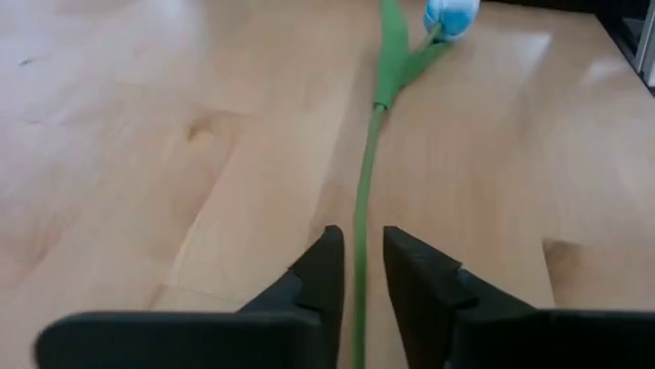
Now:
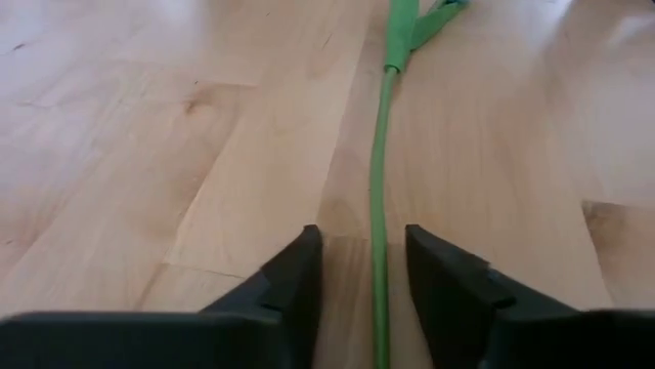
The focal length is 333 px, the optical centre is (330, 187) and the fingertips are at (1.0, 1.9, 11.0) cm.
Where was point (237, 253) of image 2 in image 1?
[233, 277]
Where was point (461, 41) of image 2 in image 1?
[447, 78]
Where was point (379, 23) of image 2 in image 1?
[371, 58]
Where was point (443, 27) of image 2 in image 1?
[430, 65]
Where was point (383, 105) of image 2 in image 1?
[370, 139]
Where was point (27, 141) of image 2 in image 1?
[35, 160]
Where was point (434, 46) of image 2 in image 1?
[422, 82]
